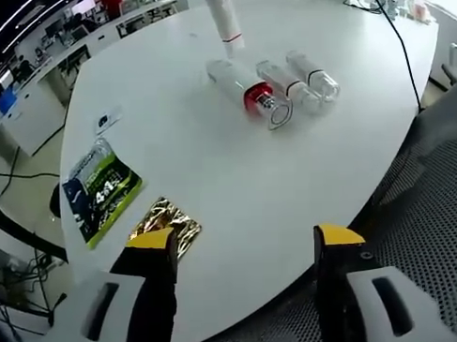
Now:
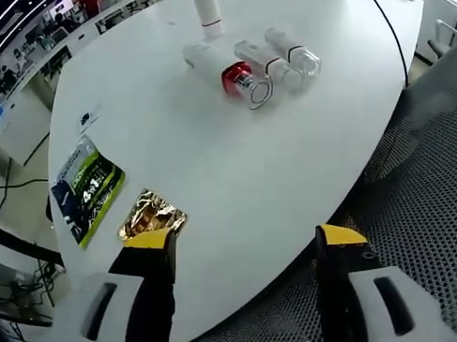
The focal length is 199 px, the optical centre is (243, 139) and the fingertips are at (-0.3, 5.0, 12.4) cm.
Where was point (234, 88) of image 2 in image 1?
[255, 107]
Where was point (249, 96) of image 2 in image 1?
[269, 116]
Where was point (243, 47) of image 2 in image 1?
[265, 66]
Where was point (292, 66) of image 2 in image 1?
[311, 89]
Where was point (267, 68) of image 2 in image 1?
[288, 91]
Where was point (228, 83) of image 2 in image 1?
[250, 102]
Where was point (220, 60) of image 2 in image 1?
[242, 78]
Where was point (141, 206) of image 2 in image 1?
[155, 213]
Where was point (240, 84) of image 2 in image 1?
[261, 104]
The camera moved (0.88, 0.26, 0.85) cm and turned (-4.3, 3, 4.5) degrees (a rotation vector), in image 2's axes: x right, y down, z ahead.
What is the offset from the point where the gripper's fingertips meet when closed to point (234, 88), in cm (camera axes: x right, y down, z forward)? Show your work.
In image 1: (255, 107)
Lens distortion: small
Without the rotation = (255, 107) rotated by (4.3, -3, -4.5) degrees = (242, 91)
Shift in x = 242 − 234 = 8 px, too small to triangulate
Estimated depth ≈ 23.0 cm
Right of the camera ≈ -1.0 cm
Down from the camera ≈ -6.1 cm
From the fingertips = (right, down, depth) − fingertips = (-1.0, -6.1, 23.0) − (-0.3, 5.0, 12.4) = (-0.7, -11.1, 10.6) cm
Would closing now pinch that exact spot? no
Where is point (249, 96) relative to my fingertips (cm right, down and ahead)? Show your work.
In image 1: (269, 116)
Lens distortion: small
Without the rotation = (269, 116) rotated by (4.3, -3, -4.5) degrees = (256, 99)
Shift in x = 256 − 249 = 7 px, too small to triangulate
Estimated depth ≈ 21.9 cm
Right of the camera ≈ 0.7 cm
Down from the camera ≈ -4.9 cm
From the fingertips = (right, down, depth) − fingertips = (0.7, -4.9, 21.9) − (-0.3, 5.0, 12.4) = (1.0, -9.9, 9.5) cm
Would closing now pinch that exact spot? no
